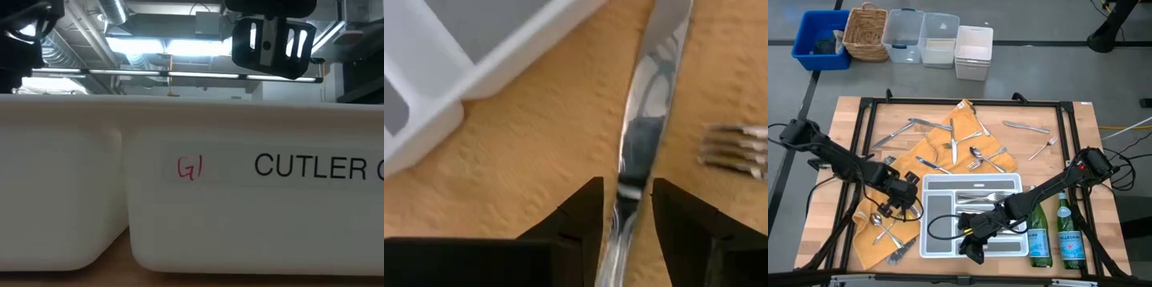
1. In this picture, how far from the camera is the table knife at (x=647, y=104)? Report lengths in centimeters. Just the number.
11.0
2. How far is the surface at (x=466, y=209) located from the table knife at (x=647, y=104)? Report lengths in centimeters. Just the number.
10.2
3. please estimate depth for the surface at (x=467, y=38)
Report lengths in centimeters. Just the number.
12.9
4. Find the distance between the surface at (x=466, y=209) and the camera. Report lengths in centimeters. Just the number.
13.4
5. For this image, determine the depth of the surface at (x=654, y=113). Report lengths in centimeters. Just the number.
10.9
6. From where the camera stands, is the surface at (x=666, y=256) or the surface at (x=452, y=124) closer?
surface at (x=666, y=256)
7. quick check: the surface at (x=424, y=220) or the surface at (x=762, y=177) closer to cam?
surface at (x=762, y=177)
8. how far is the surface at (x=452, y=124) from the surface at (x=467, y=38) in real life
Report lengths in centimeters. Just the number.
4.3
